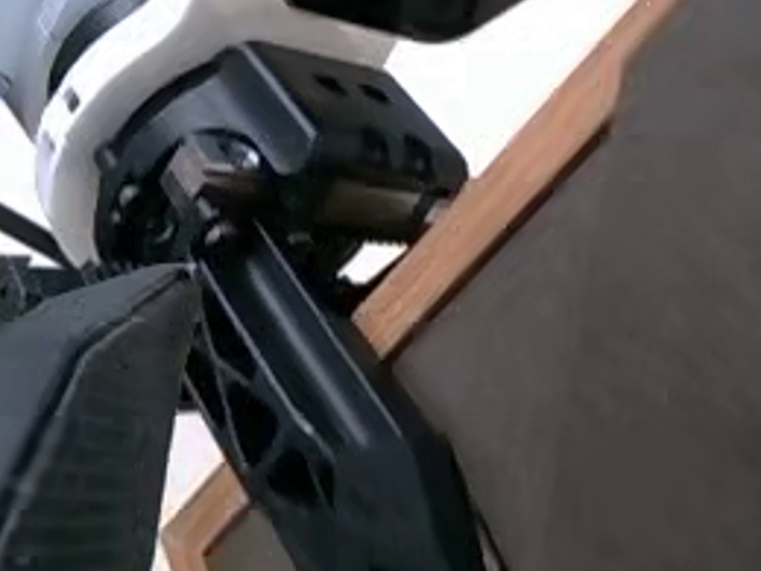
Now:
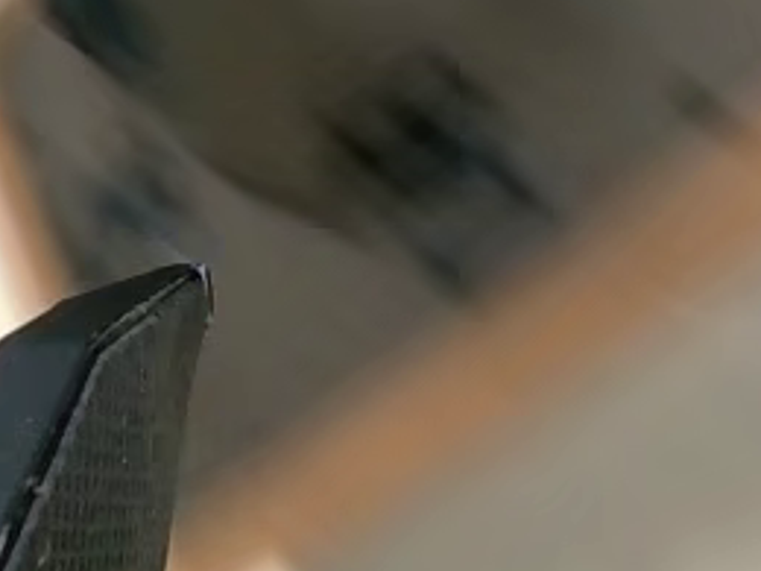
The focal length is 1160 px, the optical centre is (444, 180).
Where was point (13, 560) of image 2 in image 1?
on the gripper
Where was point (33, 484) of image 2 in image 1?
on the gripper
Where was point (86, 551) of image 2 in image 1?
on the gripper
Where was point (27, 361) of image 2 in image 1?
on the gripper
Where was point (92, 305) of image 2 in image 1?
on the gripper
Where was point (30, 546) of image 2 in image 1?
on the gripper
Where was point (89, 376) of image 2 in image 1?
on the gripper
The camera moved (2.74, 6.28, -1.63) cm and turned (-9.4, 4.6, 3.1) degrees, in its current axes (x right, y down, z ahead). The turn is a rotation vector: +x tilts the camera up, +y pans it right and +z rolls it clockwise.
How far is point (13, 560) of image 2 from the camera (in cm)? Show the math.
In image 1: it moves with the camera, so can't triangulate
Estimated depth ≈ 6.1 cm
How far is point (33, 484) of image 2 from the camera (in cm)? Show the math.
In image 1: it moves with the camera, so can't triangulate
Estimated depth ≈ 6.5 cm
